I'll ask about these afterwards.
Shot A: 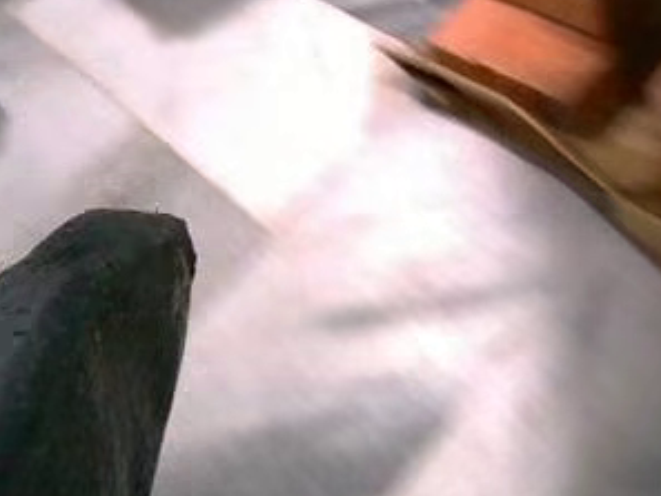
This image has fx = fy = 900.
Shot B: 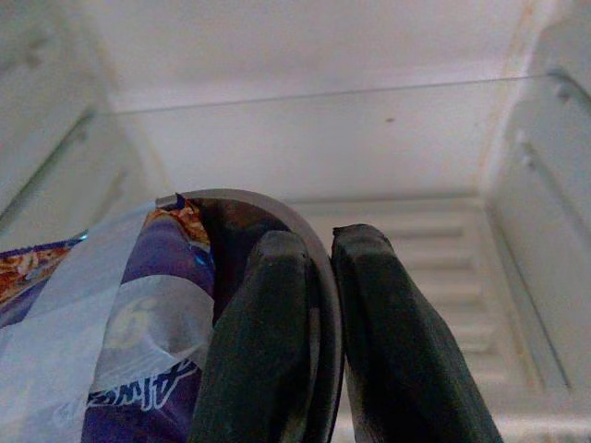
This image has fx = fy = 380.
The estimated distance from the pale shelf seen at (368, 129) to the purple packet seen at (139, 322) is 25.8 centimetres.
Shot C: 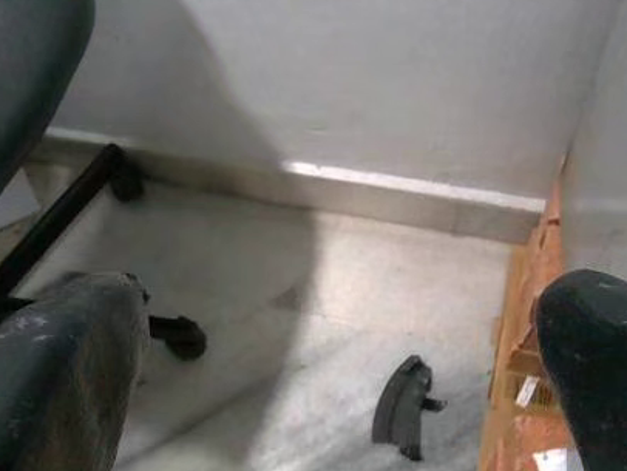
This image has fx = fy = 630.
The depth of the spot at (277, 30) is 73.3 centimetres.
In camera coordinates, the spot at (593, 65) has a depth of 65.2 centimetres.
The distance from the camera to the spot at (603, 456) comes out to 8.1 centimetres.
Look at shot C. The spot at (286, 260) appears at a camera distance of 92.4 centimetres.
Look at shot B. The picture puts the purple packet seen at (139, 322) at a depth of 9.3 centimetres.
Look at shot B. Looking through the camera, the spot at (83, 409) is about 7.9 centimetres away.
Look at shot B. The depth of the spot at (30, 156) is 23.3 centimetres.
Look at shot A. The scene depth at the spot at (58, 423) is 6.9 centimetres.
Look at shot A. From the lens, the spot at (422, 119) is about 103.7 centimetres away.
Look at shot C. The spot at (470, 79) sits 71.0 centimetres from the camera.
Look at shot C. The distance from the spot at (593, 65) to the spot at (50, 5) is 52.3 centimetres.
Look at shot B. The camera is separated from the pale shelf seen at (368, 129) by 30.8 centimetres.
